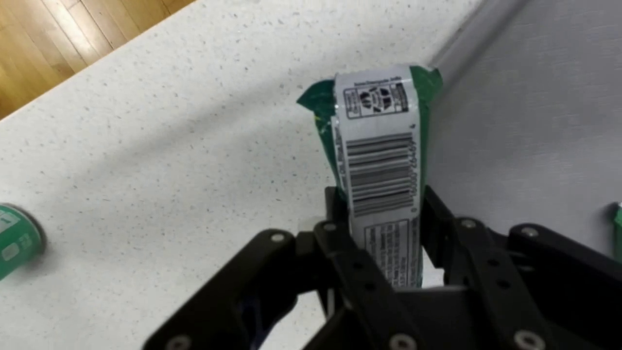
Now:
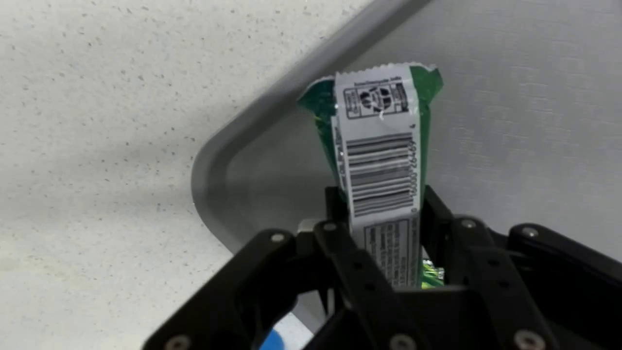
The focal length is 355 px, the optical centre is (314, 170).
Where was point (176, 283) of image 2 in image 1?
hidden
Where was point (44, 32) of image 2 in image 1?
[202, 71]
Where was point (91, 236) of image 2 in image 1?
hidden
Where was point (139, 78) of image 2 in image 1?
[298, 87]
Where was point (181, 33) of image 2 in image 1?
[335, 27]
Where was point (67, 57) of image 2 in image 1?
[227, 88]
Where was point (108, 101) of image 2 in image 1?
[270, 120]
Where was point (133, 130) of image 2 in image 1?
[298, 142]
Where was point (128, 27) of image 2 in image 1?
[281, 39]
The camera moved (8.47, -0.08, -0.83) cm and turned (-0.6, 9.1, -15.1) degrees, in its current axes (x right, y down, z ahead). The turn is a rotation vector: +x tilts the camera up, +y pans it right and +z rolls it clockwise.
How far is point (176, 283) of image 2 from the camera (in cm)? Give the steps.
Match in image 1: hidden, so can't triangulate
Depth by eye ≈ 31.0 cm
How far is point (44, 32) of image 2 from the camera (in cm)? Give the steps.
Match in image 1: (202, 71)
Lens distortion: small
Without the rotation = (202, 71) rotated by (0.6, -9.1, 15.1) degrees = (169, 26)
Parallax in x = 169 - 44 = 125 px
Pixels from centre = 169 - 314 = -145 px
Depth = (focal length · move right - pixels from centre · move ahead) / parallax = (355 · 8.47 - (-145) · (-0.83)) / 125 = (3006.85 - 120.35) / 125 = 2886.5 / 125 = 23.1 cm
